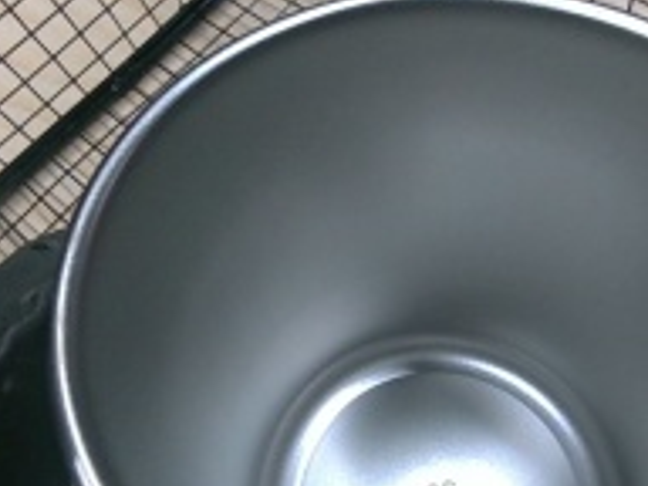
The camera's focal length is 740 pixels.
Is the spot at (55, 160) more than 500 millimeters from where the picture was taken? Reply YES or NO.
NO
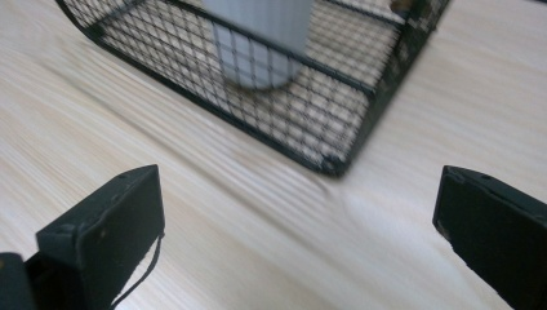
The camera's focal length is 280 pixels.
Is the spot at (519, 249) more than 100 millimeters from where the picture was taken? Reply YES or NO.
NO
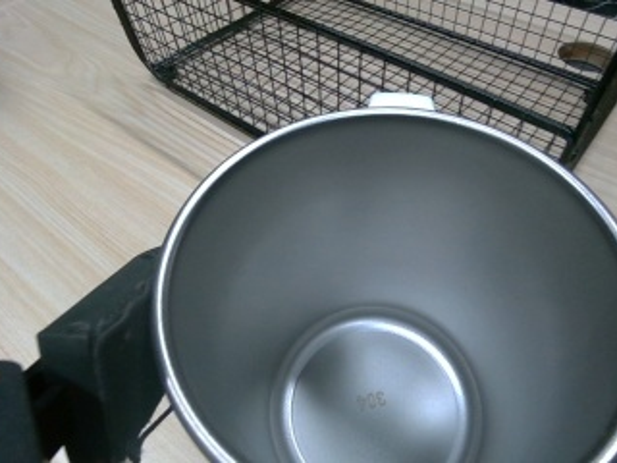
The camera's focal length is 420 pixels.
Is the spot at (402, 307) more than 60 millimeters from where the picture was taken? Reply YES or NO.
YES
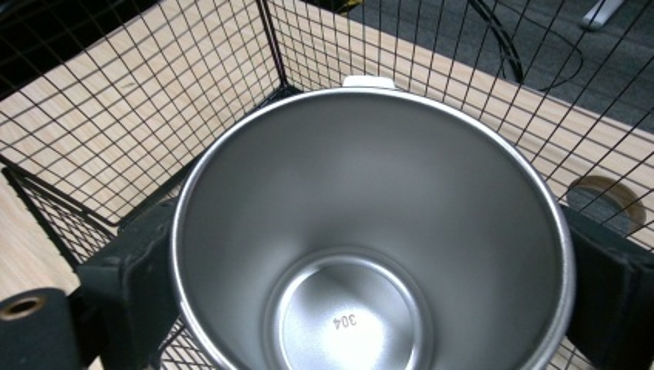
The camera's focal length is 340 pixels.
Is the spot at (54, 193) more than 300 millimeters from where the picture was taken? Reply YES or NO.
NO
